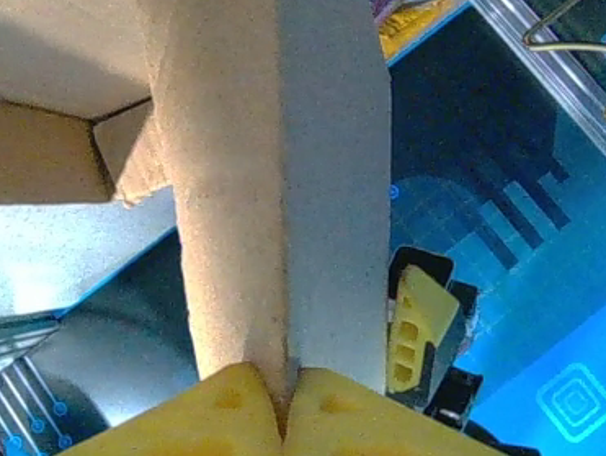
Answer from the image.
camera depth of pixel (562, 111): 84.3 centimetres
pixel (392, 190) compared to pixel (454, 370), nearer: pixel (454, 370)
pixel (587, 391) distance to camera: 82.4 centimetres
pixel (587, 391) to pixel (392, 190) straight line: 34.5 centimetres
